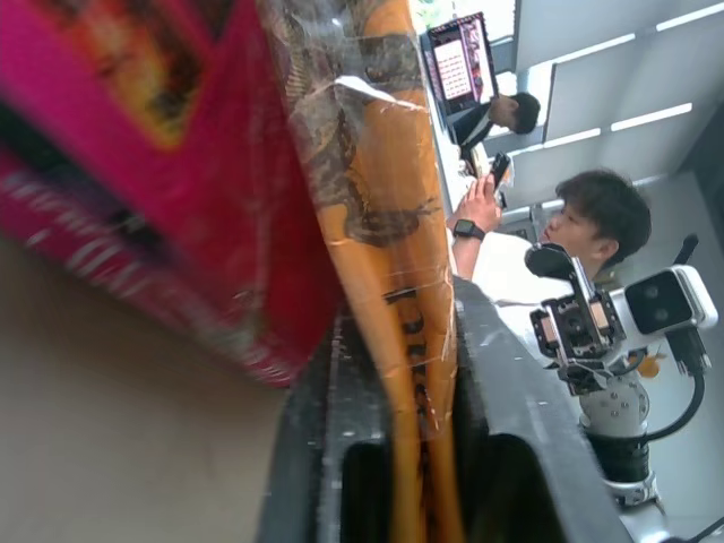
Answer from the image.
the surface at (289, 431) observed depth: 58 millimeters
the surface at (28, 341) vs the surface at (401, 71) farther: The surface at (28, 341)
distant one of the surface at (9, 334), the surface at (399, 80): The surface at (9, 334)
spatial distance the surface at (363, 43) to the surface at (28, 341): 114 millimeters
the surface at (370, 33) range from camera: 61 millimeters
